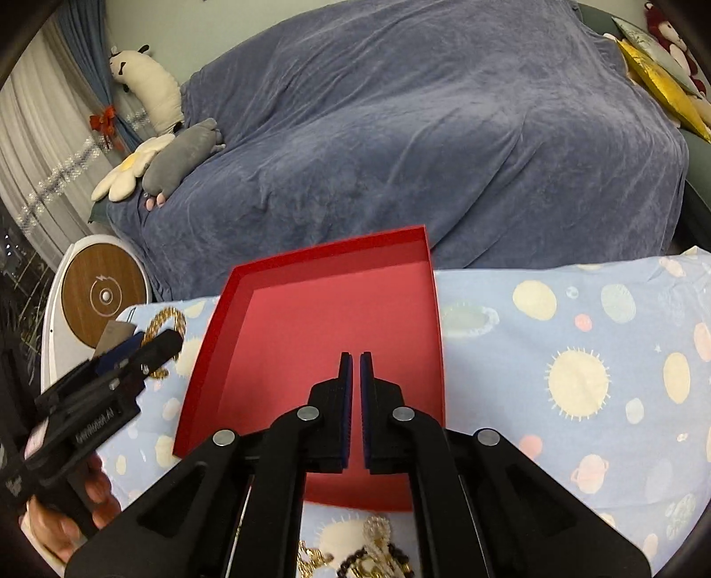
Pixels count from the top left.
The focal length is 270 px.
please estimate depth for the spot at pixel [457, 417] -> around 18.8 centimetres
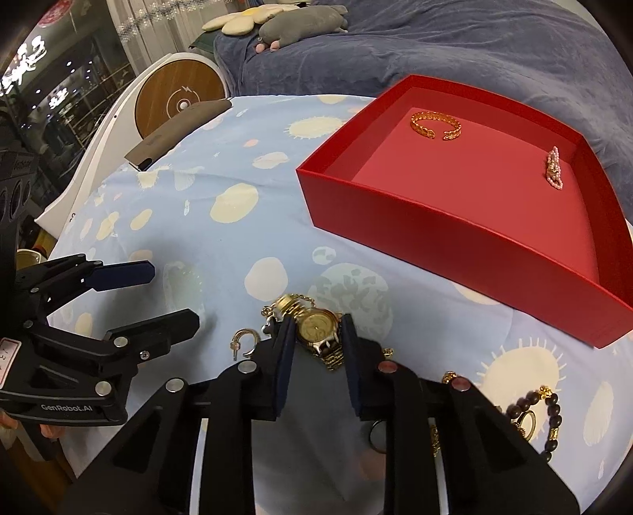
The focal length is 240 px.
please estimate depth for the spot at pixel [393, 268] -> around 14.0 centimetres
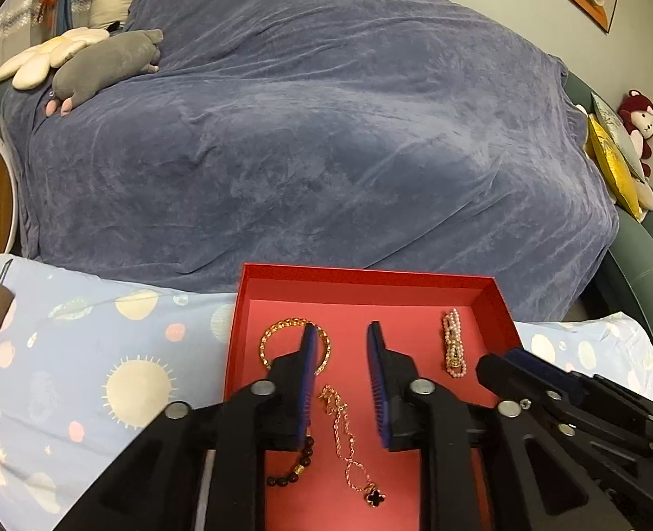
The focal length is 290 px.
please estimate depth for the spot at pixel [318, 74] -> around 73.9 centimetres
